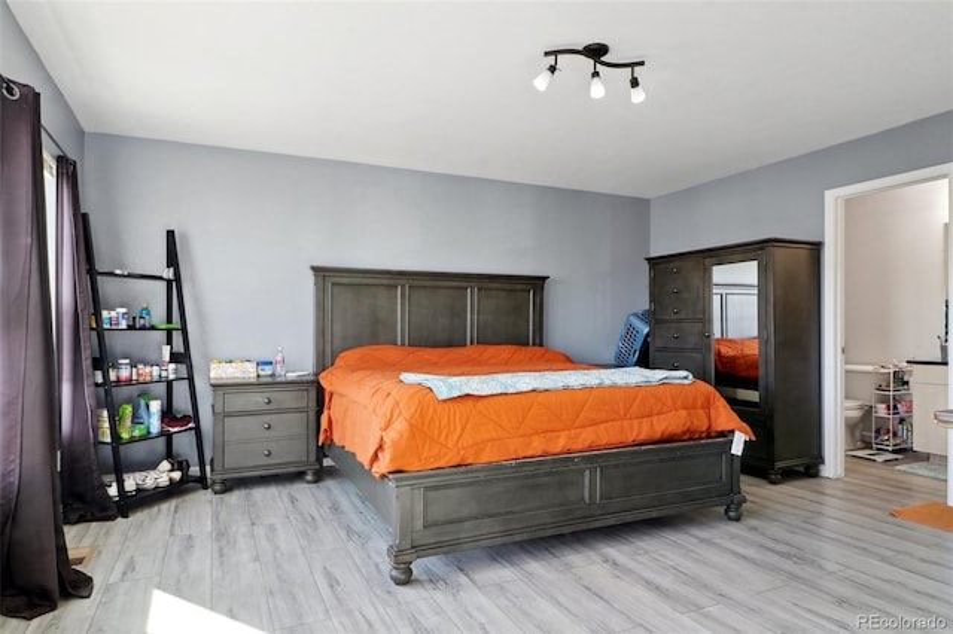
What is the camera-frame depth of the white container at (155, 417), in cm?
360.5
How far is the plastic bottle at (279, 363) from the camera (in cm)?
420.7
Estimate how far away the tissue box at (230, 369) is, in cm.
395.7
